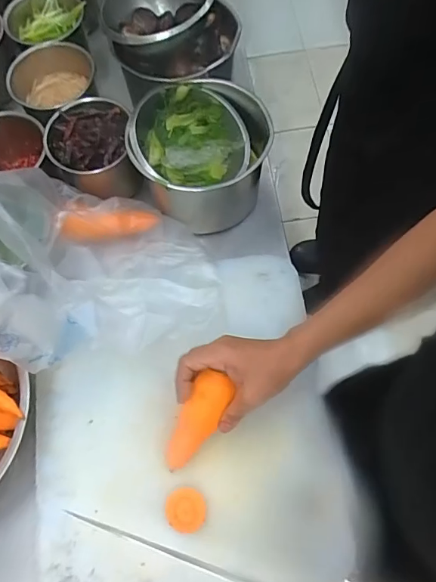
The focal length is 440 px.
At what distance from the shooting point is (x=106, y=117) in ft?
2.025

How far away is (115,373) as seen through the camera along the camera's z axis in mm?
516

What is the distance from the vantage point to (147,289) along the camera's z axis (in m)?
0.535

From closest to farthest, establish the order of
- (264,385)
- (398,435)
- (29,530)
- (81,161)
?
(398,435) → (264,385) → (29,530) → (81,161)

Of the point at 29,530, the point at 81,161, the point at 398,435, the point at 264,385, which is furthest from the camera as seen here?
the point at 81,161

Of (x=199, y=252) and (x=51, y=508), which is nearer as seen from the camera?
(x=51, y=508)

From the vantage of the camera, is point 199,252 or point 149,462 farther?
point 199,252

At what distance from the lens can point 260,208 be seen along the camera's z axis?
2.156 ft

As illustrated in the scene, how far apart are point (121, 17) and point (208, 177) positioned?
254 millimetres

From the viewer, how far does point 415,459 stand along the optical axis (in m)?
0.324

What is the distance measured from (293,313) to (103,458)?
0.293 metres

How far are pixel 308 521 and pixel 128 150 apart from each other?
1.574 feet

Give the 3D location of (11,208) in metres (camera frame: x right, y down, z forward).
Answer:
(-0.239, -0.091, 0.518)

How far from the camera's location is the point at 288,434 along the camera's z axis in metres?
0.479

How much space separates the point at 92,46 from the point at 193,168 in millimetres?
373

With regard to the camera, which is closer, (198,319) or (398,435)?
(398,435)

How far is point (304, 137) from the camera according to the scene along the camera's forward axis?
65.96 inches

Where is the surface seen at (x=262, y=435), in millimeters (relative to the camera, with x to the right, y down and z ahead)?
(51, 167, 483)

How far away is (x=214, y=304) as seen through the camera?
1.733 feet

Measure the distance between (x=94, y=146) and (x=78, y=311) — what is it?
0.833ft

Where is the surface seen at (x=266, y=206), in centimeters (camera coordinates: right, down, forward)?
(7.1, -11.8, 66.1)

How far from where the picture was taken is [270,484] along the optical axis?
0.468m

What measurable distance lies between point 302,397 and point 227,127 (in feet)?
1.197
